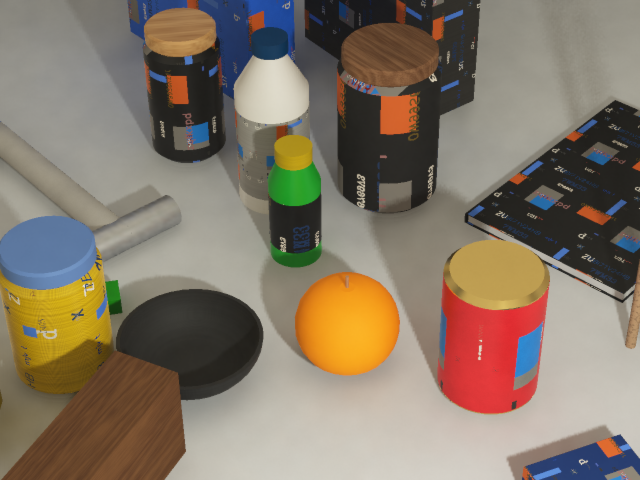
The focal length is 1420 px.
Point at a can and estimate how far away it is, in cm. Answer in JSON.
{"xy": [492, 326], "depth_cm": 97.5}
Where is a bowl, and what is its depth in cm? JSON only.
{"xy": [195, 339], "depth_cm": 109.4}
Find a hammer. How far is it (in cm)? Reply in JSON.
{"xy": [86, 205], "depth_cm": 119.3}
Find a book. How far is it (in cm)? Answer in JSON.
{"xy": [578, 204], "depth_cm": 121.1}
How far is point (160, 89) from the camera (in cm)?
123.0
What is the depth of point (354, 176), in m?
1.202
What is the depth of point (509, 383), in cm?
101.1
